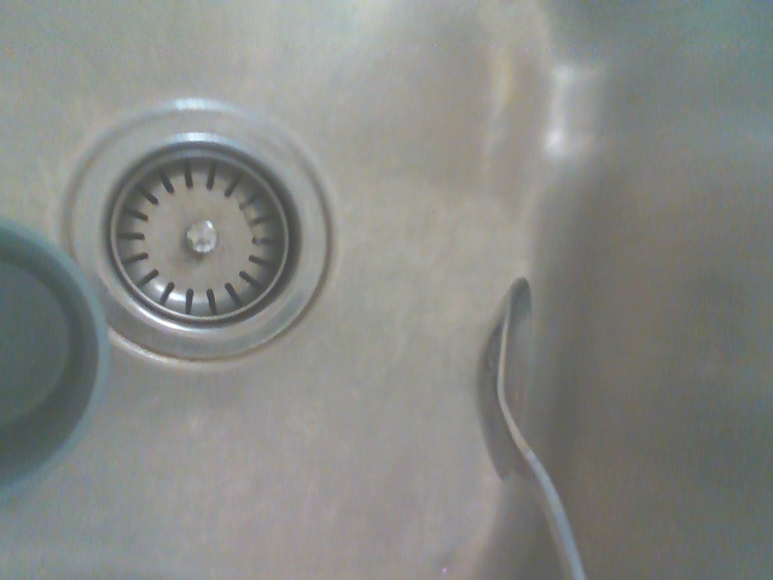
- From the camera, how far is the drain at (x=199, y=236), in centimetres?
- Approximately 33.7 cm.
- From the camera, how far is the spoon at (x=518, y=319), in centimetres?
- Approximately 36.3 cm.
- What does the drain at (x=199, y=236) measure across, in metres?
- Approximately 0.110 m.
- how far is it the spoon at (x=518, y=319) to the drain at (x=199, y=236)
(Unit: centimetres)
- Approximately 15.9 cm.
